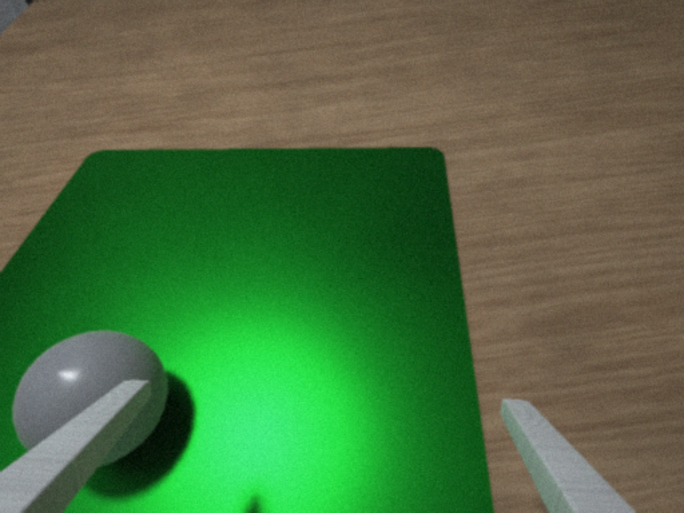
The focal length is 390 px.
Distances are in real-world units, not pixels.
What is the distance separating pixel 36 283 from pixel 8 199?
106 mm

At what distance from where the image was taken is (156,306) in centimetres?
23.2

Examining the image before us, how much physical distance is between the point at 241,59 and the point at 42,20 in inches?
13.37

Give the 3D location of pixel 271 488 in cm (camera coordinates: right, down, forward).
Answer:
(-3.1, 10.1, 17.0)

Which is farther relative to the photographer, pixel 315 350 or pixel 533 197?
pixel 533 197

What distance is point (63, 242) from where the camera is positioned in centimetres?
26.9

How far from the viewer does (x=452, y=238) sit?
0.25 meters

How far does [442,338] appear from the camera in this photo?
20.7 centimetres

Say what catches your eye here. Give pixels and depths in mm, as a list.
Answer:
- ball [84, 382]: 148 mm

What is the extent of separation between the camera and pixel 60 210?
29.0 cm

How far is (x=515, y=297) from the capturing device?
0.727ft

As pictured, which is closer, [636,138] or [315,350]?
[315,350]

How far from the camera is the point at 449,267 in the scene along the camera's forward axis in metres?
0.23

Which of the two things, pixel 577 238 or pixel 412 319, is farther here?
pixel 577 238

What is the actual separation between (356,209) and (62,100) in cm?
34.2

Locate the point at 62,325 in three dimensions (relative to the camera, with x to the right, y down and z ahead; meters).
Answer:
(-0.165, 0.040, 0.228)

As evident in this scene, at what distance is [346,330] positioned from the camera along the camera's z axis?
0.701 ft

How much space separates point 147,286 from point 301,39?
345 millimetres
